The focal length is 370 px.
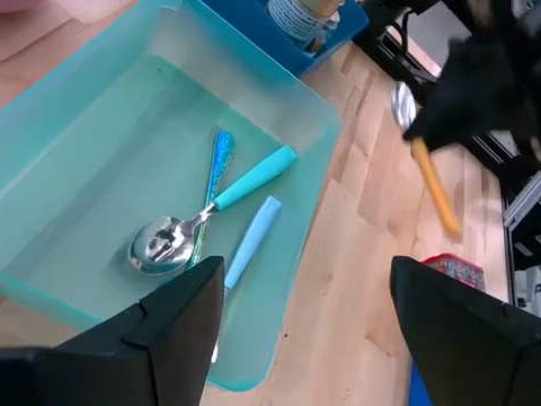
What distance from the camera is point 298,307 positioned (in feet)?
1.006

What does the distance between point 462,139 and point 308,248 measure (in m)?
0.158

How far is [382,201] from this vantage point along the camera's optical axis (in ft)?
1.417

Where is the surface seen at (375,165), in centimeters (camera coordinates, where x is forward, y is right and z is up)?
(45.6, 13.2, 4.7)

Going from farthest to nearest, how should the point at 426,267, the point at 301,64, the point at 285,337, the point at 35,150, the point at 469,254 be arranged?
the point at 469,254 > the point at 301,64 > the point at 285,337 > the point at 35,150 > the point at 426,267

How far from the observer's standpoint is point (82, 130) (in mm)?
272

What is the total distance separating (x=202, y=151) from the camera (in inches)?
12.70

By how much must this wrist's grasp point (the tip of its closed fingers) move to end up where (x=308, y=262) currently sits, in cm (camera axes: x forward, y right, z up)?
(22.3, 2.2, -3.4)

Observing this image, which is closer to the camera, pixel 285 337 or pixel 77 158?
pixel 77 158

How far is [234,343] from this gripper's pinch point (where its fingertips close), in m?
0.173

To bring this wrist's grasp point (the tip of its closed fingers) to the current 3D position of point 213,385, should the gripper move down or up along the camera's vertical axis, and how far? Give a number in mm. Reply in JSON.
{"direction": "down", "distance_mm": 77}

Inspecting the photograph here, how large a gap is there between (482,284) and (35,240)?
0.415 meters

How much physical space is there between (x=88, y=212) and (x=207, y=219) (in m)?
0.086

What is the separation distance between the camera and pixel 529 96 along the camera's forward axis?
0.781 feet

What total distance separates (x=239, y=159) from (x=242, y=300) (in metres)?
0.131

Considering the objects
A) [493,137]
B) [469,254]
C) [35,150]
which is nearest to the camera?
[35,150]

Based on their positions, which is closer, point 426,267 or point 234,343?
point 426,267

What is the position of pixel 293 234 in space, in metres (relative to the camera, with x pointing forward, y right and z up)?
(0.273, 0.017, -0.023)

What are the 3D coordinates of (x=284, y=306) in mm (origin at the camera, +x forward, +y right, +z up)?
(223, 9, -63)

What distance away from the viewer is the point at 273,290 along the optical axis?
0.814 feet

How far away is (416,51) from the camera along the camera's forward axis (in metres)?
0.660

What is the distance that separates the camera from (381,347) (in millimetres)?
335

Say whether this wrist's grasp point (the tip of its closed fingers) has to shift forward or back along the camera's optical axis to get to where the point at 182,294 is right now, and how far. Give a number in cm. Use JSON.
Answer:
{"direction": "back", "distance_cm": 3.1}

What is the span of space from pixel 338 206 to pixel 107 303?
0.241m

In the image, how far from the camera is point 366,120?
0.490 meters

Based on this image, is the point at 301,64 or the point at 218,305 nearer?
the point at 218,305

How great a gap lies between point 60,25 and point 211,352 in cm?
31.7
